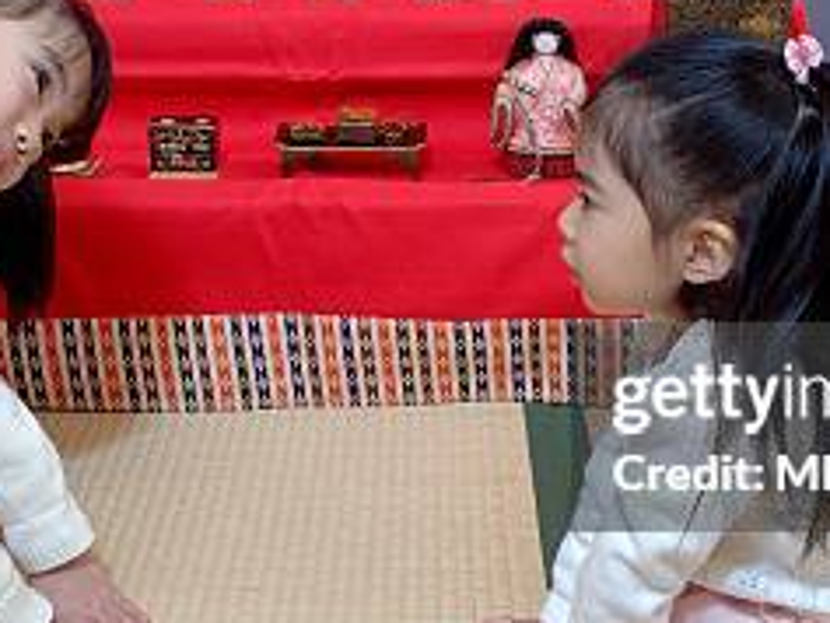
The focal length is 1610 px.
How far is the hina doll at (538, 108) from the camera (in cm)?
243.0
